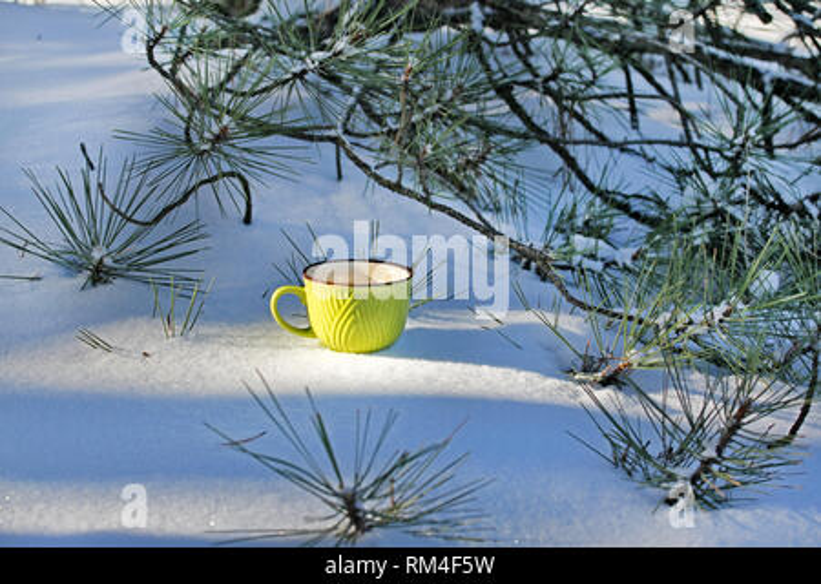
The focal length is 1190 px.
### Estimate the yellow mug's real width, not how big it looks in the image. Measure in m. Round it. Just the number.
0.08

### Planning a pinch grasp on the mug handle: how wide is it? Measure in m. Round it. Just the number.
0.03

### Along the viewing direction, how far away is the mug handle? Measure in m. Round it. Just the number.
1.06

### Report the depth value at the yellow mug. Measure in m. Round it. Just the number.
1.01

